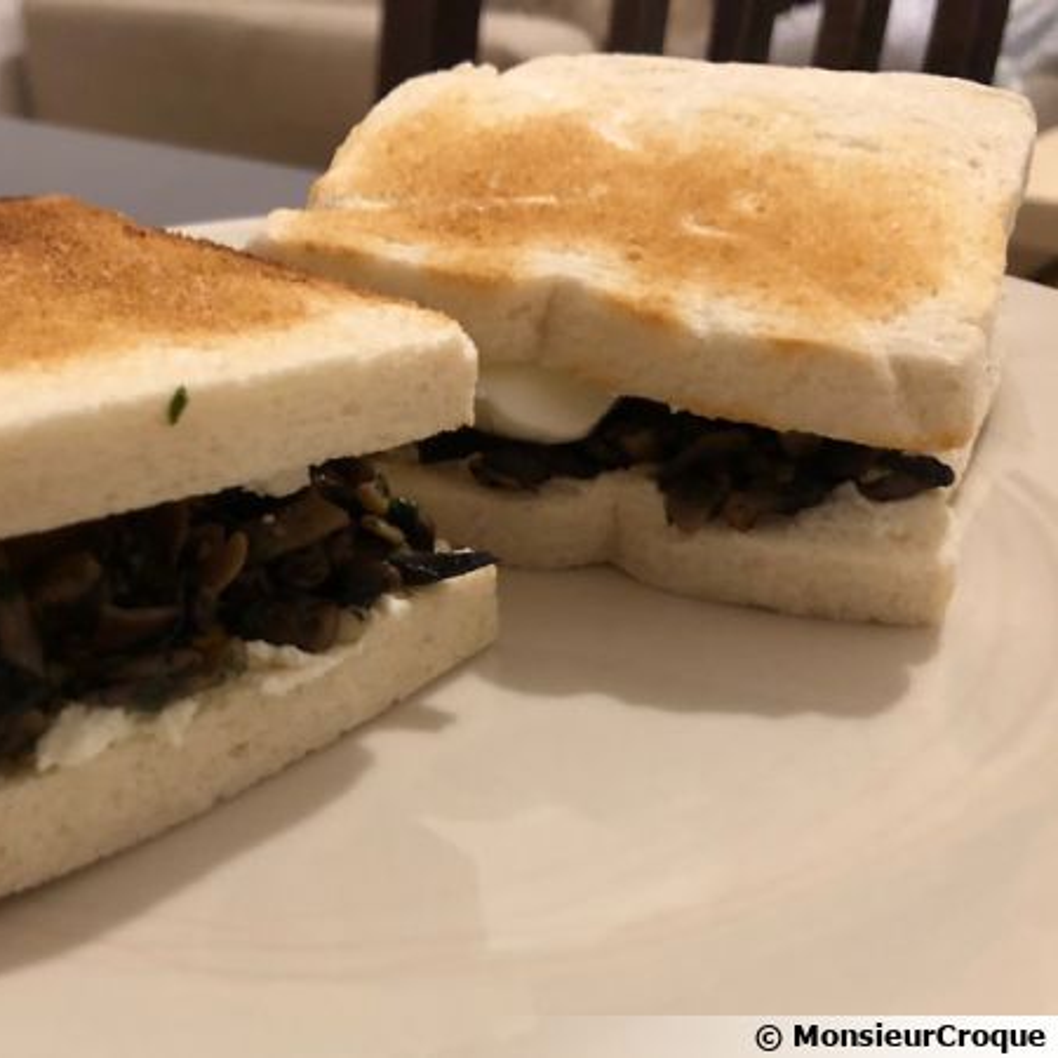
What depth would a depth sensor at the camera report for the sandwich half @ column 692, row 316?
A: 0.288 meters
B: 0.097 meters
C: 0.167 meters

A

